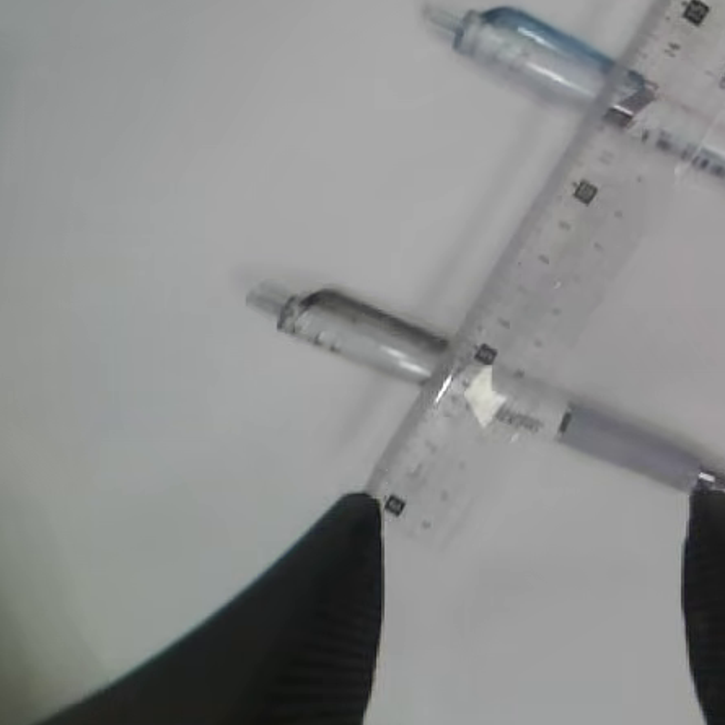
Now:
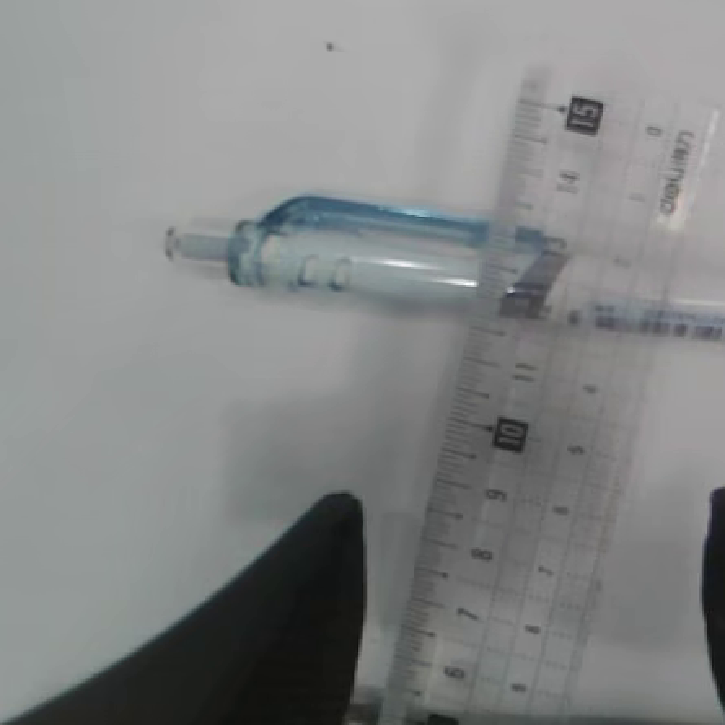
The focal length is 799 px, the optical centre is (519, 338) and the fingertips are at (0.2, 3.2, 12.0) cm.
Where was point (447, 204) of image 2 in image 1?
[595, 40]
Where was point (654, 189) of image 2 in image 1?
[719, 71]
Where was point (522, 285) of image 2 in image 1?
[622, 105]
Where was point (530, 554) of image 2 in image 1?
[571, 268]
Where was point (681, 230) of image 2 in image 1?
out of view
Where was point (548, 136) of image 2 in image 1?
[670, 17]
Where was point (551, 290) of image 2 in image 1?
[638, 113]
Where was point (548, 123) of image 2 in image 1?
[673, 9]
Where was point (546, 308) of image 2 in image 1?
[632, 123]
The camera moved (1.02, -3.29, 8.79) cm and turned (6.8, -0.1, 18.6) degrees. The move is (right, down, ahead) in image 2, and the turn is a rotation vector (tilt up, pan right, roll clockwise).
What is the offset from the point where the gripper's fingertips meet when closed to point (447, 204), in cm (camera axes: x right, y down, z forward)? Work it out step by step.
In image 1: (595, 40)
Lens distortion: small
With the camera's turn undone = (595, 40) rotated by (-6.8, 0.1, -18.6) degrees = (513, 134)
Parallax in y = 134 − 204 = -70 px
Pixels from centre = 134 − 338 = -204 px
Depth = (focal length × move down − pixels from centre × move ahead) ÷ parallax = (799 × (-3.29) − (-204) × 8.79) ÷ (-70) = (-2628.71 − (-1793.16)) ÷ (-70) = -835.55 ÷ (-70) = 11.9 cm
Right of the camera = (x − centre x) × depth ÷ focal length = (447 − 519) × 11.9 ÷ 799 = -1.1 cm
Down from the camera = (y − centre y) × depth ÷ focal length = (204 − 338) × 11.9 ÷ 799 = -2.0 cm
From the fingertips = (right, down, depth) − fingertips = (-1.1, -2.0, 11.9) − (0.2, 3.2, 12.0) = (-1.3, -5.2, -0.1) cm
Would closing now pinch that exact spot? no
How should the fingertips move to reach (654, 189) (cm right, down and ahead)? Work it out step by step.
In image 1: (719, 71)
Lens distortion: small
With the camera's turn undone = (719, 71) rotated by (-6.8, 0.1, -18.6) degrees = (636, 124)
Parallax in y = 124 − 189 = -65 px
Pixels from centre = 124 − 338 = -214 px
Depth = (focal length × move down − pixels from centre × move ahead) ÷ parallax = (799 × (-3.29) − (-214) × 8.79) ÷ (-65) = (-2628.71 − (-1881.06)) ÷ (-65) = -747.65 ÷ (-65) = 11.5 cm
Right of the camera = (x − centre x) × depth ÷ focal length = (654 − 519) × 11.5 ÷ 799 = 1.9 cm
Down from the camera = (y − centre y) × depth ÷ focal length = (189 − 338) × 11.5 ÷ 799 = -2.1 cm
From the fingertips = (right, down, depth) − fingertips = (1.9, -2.1, 11.5) − (0.2, 3.2, 12.0) = (1.7, -5.3, -0.5) cm
Would closing now pinch that exact spot? no
